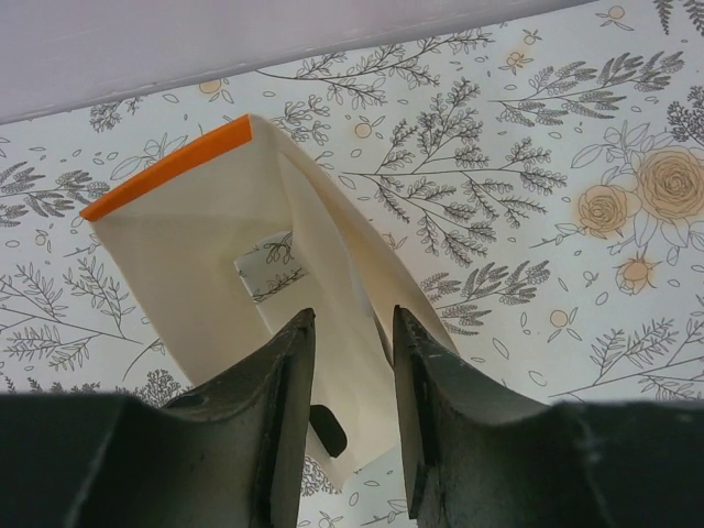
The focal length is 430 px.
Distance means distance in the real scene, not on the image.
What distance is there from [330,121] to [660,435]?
237 millimetres

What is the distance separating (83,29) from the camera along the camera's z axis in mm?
249

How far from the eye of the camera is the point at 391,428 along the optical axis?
226mm

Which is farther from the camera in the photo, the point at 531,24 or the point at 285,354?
the point at 531,24

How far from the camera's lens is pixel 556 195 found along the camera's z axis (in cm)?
23.7

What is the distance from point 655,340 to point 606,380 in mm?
34

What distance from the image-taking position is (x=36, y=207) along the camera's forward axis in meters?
0.246

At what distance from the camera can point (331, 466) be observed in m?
0.224

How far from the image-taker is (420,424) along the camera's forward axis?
0.082 metres

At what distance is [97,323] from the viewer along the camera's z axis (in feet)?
0.783

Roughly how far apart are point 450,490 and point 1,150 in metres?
0.308

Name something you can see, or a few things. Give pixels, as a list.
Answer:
- coffee filter [199,253]

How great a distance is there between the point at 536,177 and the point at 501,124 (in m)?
0.036

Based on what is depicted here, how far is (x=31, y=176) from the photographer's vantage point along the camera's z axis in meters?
0.248

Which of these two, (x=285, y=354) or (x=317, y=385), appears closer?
(x=285, y=354)

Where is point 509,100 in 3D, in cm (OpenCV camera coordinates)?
(8.6, -9.3, 24.3)

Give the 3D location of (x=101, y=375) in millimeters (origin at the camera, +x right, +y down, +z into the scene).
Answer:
(-142, 61, 236)
